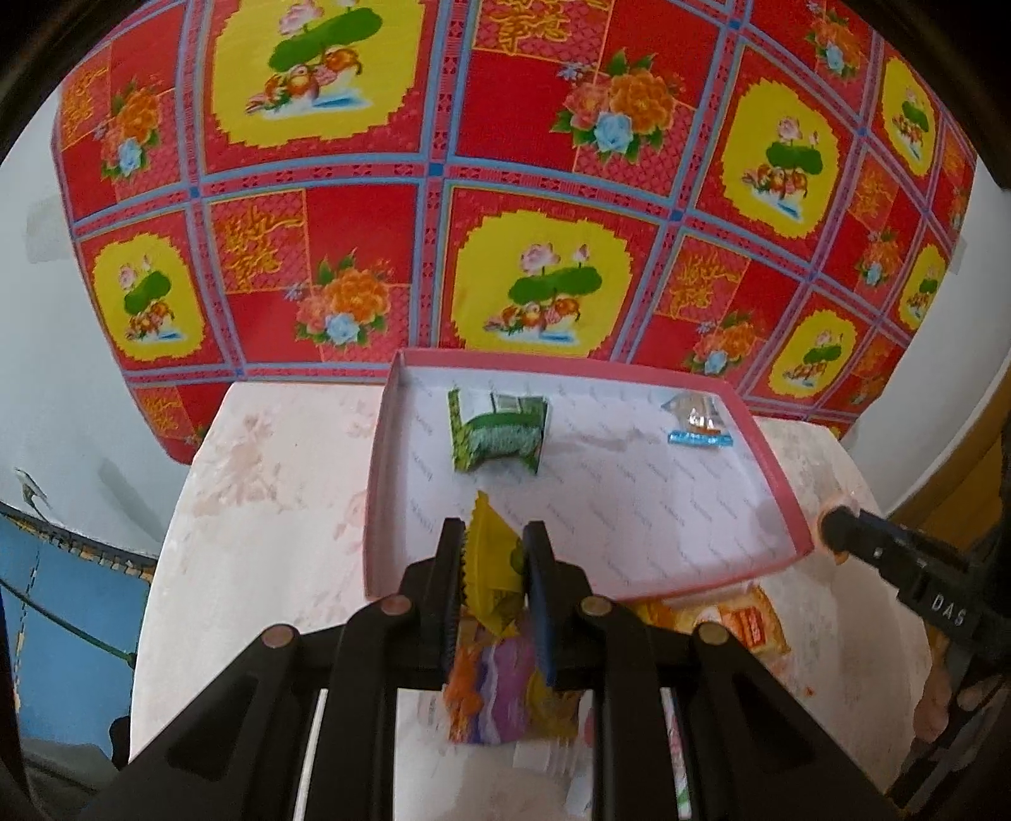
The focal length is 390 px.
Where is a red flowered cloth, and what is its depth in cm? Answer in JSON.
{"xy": [506, 158], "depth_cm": 17.2}
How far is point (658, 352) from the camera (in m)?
0.281
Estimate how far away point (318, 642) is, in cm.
6.6
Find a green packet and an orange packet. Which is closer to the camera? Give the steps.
Green packet: at (500, 430), depth ≈ 22.0 cm
Orange packet: at (752, 623), depth ≈ 16.2 cm
Depths: 16.2 < 22.0
Closer to the camera: orange packet
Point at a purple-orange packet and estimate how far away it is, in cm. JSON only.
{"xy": [500, 689], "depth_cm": 13.8}
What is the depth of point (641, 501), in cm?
23.8
